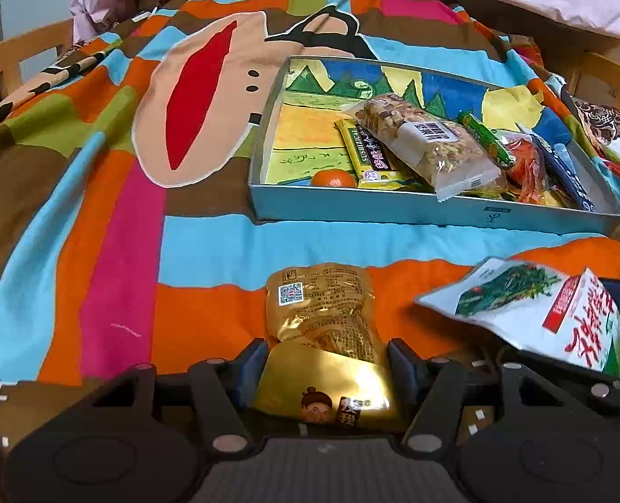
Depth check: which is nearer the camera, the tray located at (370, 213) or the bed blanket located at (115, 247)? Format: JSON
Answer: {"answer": "bed blanket"}
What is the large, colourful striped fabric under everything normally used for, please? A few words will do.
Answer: Covering a bed
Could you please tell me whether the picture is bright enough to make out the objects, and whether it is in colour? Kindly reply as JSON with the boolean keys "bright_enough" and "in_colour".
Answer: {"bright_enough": true, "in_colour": true}
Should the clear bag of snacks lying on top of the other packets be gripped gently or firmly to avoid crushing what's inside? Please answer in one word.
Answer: Gently
